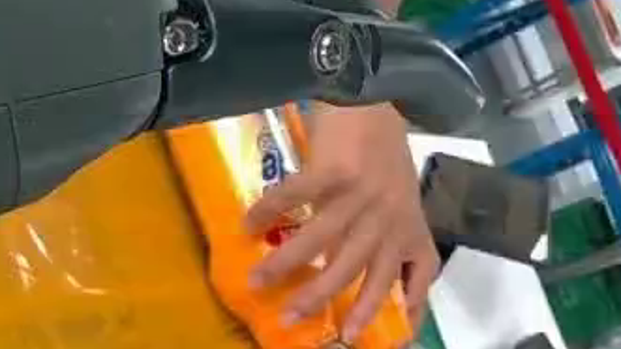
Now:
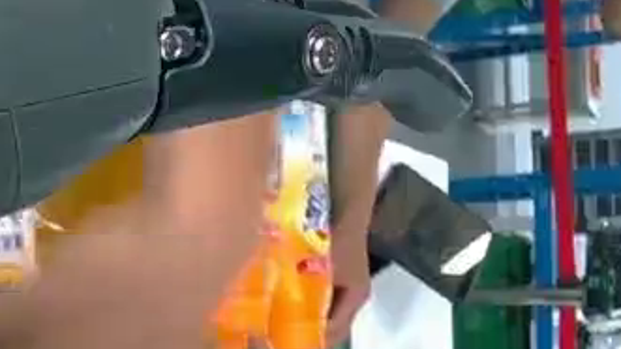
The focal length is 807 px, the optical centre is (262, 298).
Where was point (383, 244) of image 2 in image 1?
[445, 232]
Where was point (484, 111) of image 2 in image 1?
[513, 98]
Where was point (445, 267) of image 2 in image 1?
[513, 234]
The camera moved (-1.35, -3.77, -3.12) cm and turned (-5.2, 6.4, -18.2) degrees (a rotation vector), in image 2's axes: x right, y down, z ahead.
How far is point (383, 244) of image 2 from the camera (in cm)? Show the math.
In image 1: (445, 232)
Lens distortion: small
Without the rotation = (445, 232) rotated by (5.2, -6.4, 18.2) degrees = (377, 207)
Disparity in y = 207 - 244 = -37 px
Pixels from centre = 207 - 298 = -91 px
Depth = (focal length * move down - pixels from centre * move ahead) / disparity = (807 * (-3.77) - (-91) * (-3.12)) / (-37) = (-3042.39 - 283.92) / (-37) = -3326.31 / (-37) = 89.9 cm
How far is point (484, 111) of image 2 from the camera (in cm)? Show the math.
In image 1: (513, 98)
Lens distortion: small
Without the rotation = (513, 98) rotated by (5.2, -6.4, 18.2) degrees = (483, 102)
Disparity in y = 102 - 111 = -9 px, too small to triangulate
Estimated depth: about 376.3 cm
